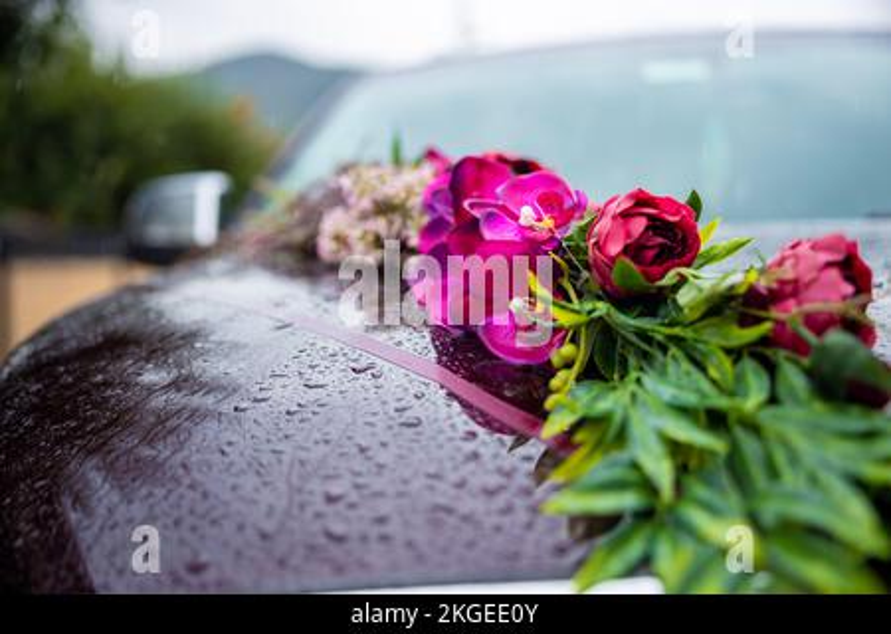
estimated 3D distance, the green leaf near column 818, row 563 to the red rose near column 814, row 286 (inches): 9.0
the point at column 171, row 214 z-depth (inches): 86.4
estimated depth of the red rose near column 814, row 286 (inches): 36.6
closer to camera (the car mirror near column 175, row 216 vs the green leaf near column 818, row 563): green leaf
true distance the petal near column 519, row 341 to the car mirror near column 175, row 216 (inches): 50.8
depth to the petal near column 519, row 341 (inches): 40.7
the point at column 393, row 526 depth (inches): 34.4
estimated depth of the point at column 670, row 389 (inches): 36.2
